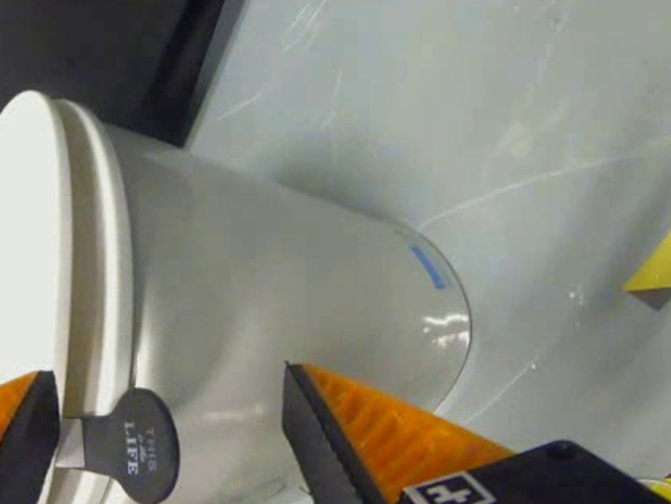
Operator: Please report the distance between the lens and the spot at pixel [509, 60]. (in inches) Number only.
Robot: 19.2
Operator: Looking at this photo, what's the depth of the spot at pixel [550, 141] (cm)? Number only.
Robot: 47.0
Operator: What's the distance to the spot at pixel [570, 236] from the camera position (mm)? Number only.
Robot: 460
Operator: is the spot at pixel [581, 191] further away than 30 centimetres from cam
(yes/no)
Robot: yes
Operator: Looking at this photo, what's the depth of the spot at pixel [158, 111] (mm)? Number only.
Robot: 803
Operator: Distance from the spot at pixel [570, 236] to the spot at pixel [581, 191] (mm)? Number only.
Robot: 47
